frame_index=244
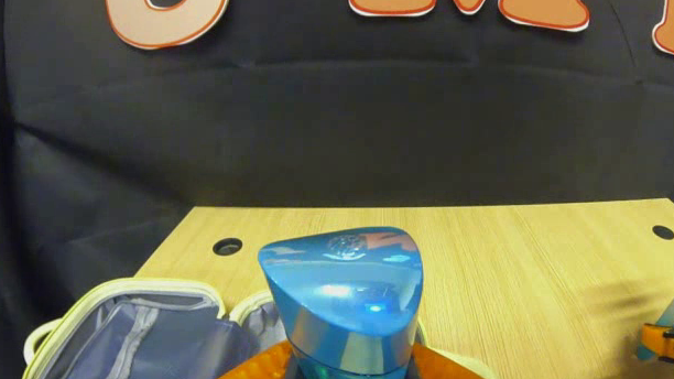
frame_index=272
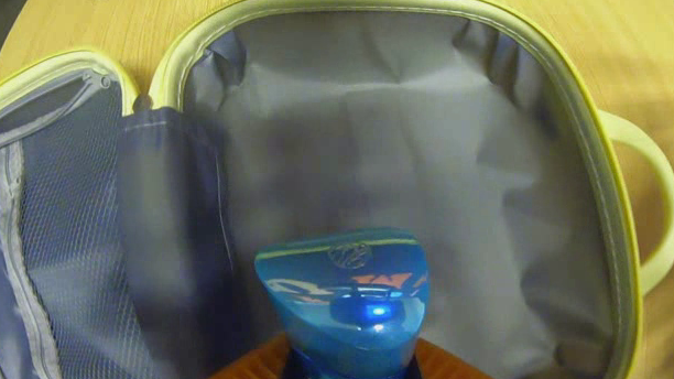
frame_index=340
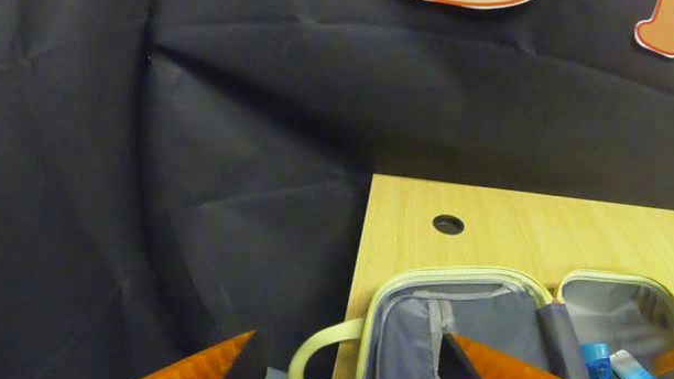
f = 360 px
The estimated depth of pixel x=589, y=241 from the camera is 54.8 cm.
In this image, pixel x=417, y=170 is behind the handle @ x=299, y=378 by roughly 36.6 cm.
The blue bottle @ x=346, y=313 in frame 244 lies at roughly 8.5 cm from the camera.
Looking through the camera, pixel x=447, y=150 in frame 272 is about 19.8 cm away.
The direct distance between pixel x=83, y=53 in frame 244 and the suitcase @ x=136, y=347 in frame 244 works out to 58.8 cm.
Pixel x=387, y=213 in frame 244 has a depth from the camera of 67.3 cm.
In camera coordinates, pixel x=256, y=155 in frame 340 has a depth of 63.8 cm.
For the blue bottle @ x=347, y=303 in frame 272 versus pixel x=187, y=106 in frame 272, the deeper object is pixel x=187, y=106 in frame 272.
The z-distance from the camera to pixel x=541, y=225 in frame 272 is 17.7 cm.
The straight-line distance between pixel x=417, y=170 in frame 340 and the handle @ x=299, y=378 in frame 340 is 48.9 cm.
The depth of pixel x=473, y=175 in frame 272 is 19.4 cm.
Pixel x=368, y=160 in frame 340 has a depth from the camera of 66.7 cm.
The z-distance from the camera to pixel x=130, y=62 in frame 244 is 51.3 cm.
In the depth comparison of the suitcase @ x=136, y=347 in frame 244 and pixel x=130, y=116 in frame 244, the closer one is the suitcase @ x=136, y=347 in frame 244.
